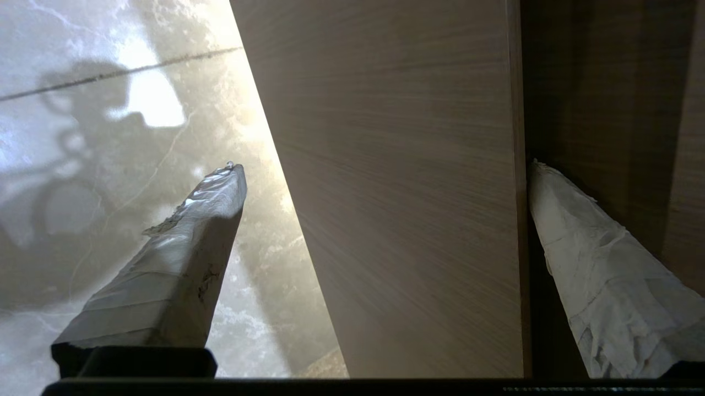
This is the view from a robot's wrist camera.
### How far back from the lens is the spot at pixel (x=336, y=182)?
roughly 229 mm

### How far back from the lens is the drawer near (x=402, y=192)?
roughly 170 mm

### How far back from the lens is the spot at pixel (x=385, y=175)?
roughly 178 mm

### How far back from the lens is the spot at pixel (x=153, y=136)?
roughly 442 mm

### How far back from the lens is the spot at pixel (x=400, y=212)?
roughly 179 mm

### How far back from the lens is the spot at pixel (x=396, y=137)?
roughly 157 mm

